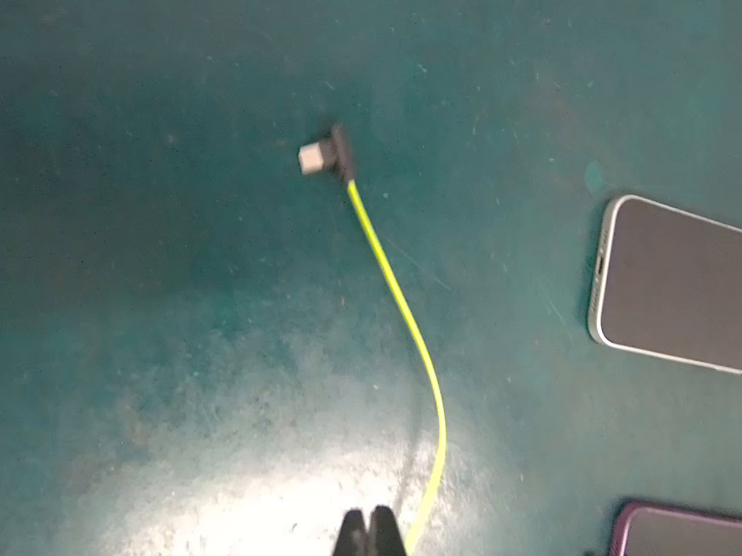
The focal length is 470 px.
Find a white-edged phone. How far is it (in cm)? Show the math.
Position in the image: (703, 294)
Endpoints: (691, 363), (720, 222)
Size in pixels = √((720 - 691)² + (363 - 222)²) = 144 px
True size ≈ 7.5 cm
Distance from the camera = focal length × true size / size in pixels = 470 × 7.5 / 144 = 24.5 cm
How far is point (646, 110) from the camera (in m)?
0.244
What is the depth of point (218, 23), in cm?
18.0
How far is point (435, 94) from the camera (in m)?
0.208
